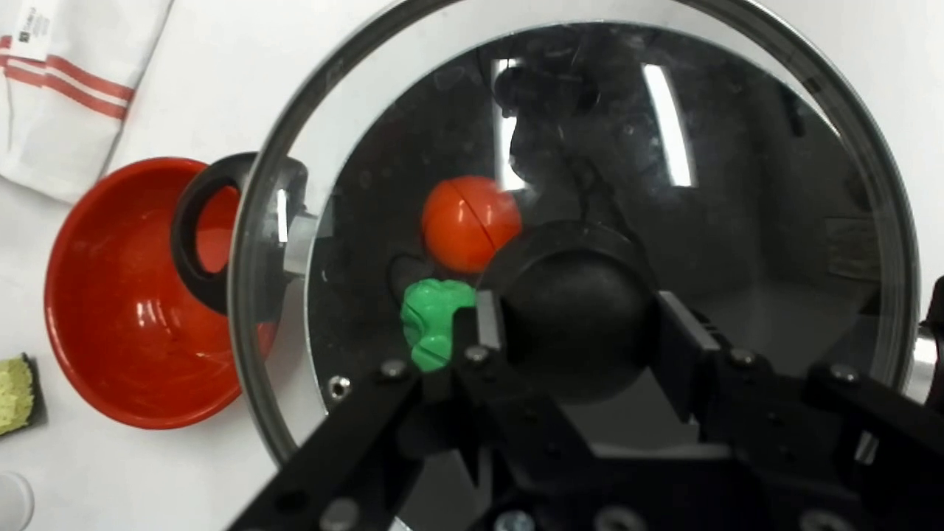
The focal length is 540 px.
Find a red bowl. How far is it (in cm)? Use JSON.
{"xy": [133, 296], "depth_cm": 37.1}
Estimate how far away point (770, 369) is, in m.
0.12
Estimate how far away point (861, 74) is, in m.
0.31
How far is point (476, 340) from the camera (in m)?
0.14
